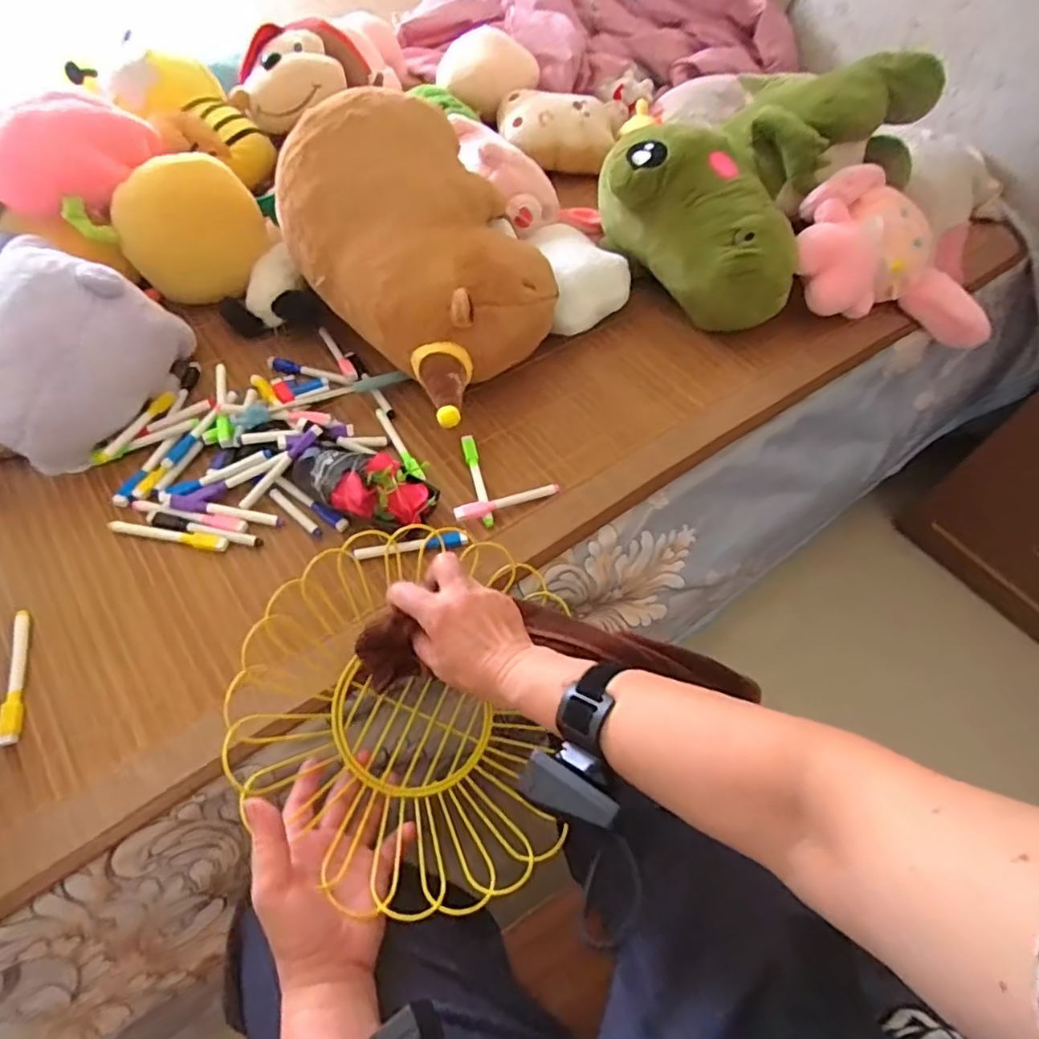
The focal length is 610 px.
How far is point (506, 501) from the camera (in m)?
0.605
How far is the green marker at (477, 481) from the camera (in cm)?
62.9
